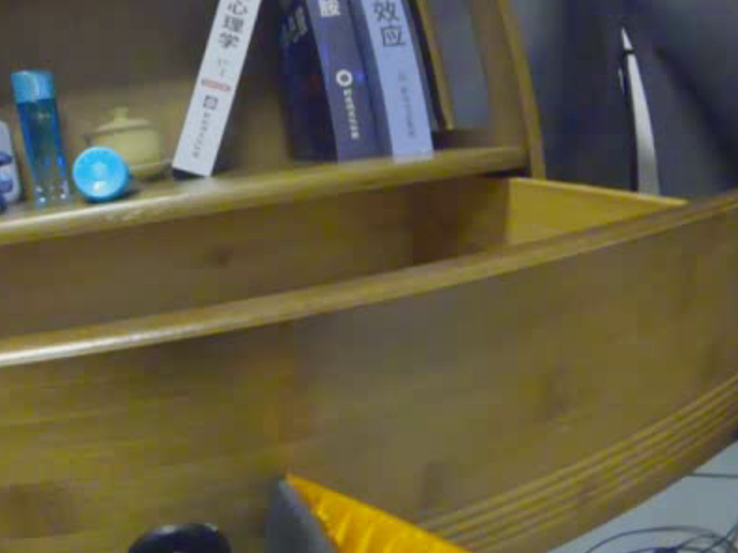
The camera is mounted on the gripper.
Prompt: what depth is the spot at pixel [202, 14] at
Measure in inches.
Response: 24.1 in

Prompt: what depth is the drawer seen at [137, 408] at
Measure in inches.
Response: 5.1 in

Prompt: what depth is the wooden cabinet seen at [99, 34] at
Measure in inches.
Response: 22.5 in

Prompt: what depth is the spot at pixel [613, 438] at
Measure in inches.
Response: 8.1 in

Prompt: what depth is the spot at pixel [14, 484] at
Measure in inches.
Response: 4.7 in

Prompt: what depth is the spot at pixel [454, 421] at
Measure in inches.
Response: 6.6 in

